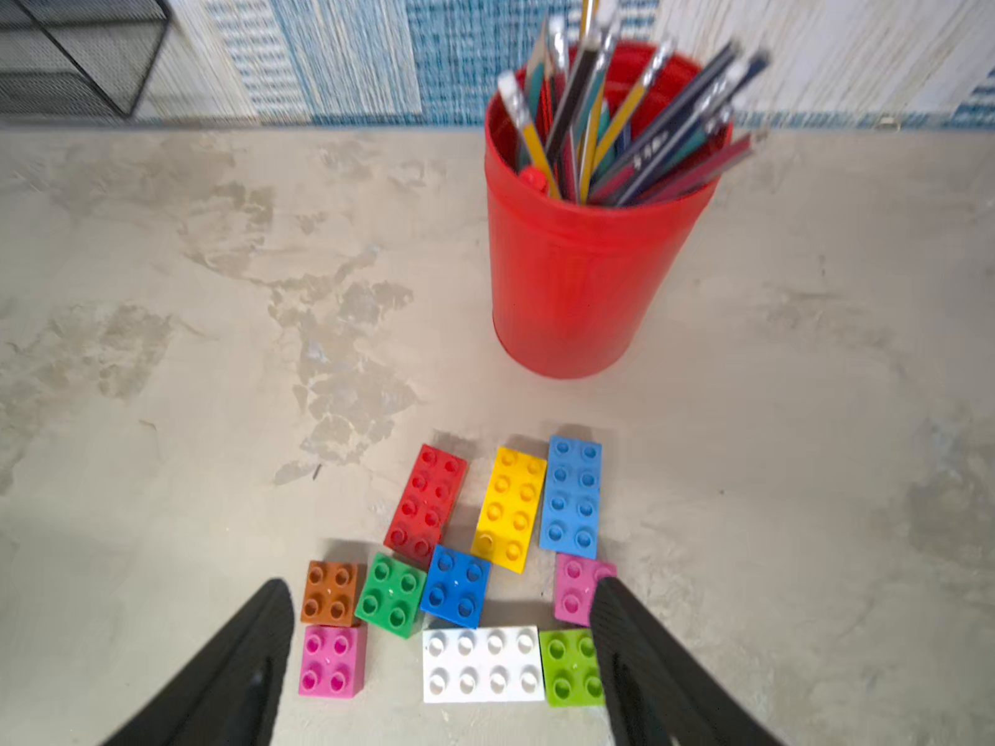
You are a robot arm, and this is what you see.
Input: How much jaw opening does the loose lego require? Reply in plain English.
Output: For the loose lego, the width is 1.3 in.
